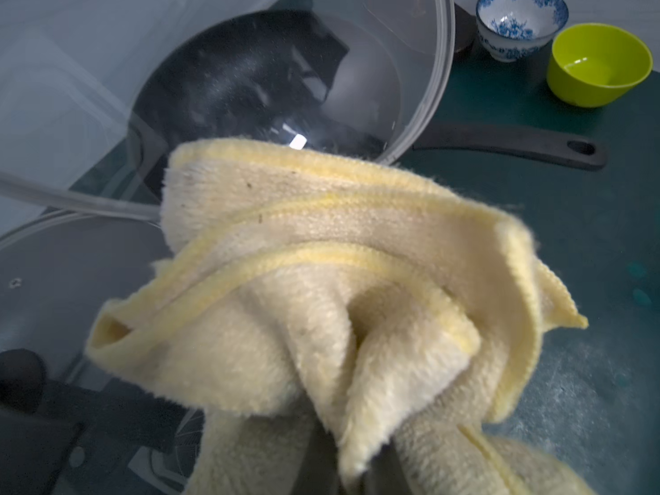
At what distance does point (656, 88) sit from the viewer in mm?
365

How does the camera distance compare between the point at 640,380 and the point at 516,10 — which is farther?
the point at 516,10

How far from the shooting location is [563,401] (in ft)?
0.845

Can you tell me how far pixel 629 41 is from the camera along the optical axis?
0.336 m

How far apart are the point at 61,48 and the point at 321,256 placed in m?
0.479

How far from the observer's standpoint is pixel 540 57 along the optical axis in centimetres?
40.8

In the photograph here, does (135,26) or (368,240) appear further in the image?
(135,26)

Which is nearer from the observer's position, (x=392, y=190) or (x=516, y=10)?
(x=392, y=190)

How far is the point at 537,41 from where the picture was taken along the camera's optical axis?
0.355 m

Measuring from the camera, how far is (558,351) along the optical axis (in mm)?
272

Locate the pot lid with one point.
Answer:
[296, 51]

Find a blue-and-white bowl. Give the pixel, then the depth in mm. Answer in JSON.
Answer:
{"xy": [521, 18], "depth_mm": 393}

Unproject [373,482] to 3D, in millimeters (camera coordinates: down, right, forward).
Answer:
(47, 9, 63)

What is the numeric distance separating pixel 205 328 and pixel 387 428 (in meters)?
0.048

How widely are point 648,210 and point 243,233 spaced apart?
445mm

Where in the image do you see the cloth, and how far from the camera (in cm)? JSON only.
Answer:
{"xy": [343, 283], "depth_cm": 7.4}

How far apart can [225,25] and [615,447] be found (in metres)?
0.580

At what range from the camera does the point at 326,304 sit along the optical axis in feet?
0.237

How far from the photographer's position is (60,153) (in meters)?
0.404

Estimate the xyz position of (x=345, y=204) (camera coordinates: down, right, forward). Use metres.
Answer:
(-0.010, 0.004, 0.071)

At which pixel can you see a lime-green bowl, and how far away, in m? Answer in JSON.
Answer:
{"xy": [597, 65], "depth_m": 0.362}
